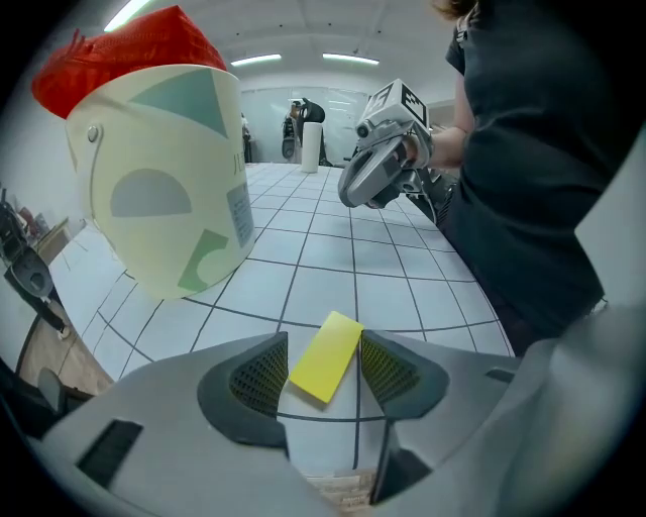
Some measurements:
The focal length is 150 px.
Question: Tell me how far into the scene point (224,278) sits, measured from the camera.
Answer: approximately 14.7 centimetres

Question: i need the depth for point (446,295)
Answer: approximately 16.0 centimetres

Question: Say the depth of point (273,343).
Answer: approximately 9.0 centimetres

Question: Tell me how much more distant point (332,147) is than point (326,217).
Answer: approximately 362.0 centimetres

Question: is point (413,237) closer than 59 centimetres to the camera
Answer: yep

